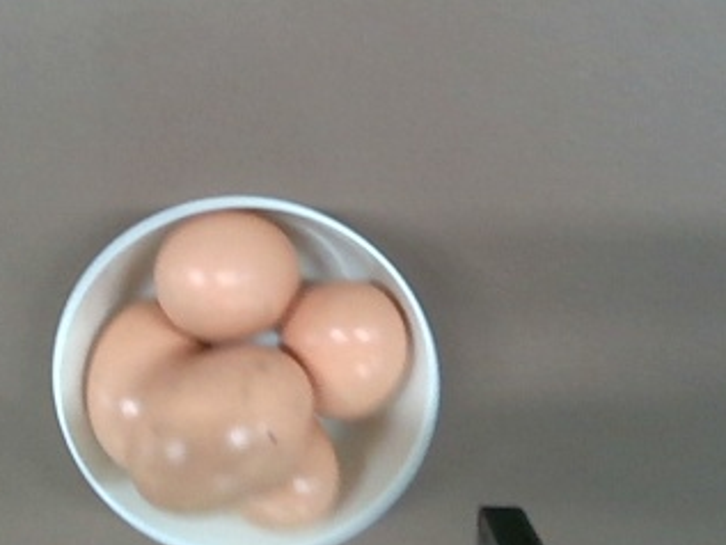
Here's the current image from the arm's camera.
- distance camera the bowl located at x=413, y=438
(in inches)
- Around 11.3 in.
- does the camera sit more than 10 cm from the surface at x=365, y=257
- Yep.
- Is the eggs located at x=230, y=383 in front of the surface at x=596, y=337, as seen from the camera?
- Yep.
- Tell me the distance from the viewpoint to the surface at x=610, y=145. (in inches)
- Around 12.2 in.
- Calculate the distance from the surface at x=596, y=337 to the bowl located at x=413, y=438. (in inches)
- Around 3.2 in.
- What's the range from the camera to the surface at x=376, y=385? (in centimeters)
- Around 27.6 cm.
